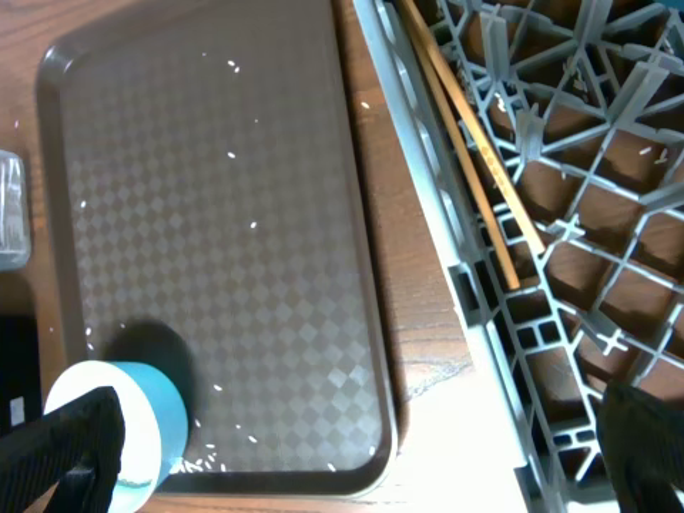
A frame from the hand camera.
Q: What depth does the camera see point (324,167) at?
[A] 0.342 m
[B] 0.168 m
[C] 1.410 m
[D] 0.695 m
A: A
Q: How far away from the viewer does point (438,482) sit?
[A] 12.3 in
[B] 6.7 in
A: A
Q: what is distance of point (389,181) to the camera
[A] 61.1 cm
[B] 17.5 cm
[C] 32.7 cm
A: C
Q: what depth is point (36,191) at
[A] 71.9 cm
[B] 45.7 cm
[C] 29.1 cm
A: B
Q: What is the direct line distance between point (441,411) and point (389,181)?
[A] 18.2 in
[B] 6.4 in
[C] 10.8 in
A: B
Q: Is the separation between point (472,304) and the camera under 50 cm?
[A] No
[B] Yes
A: B
